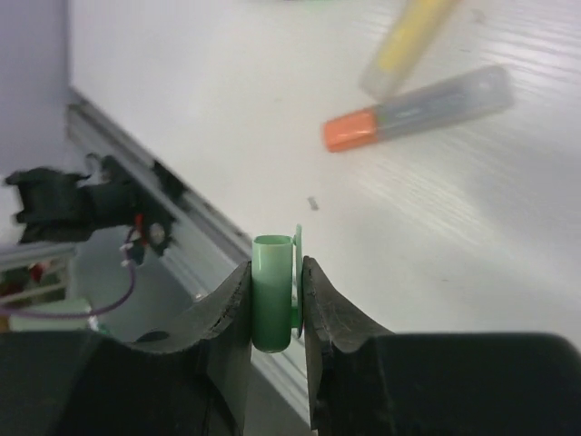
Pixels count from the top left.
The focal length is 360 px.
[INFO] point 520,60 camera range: 17.9 cm
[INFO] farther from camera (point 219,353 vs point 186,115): Point 186,115
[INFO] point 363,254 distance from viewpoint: 26.7 cm
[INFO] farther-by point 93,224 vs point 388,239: 20.8 cm
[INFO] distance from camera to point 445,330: 23.2 cm
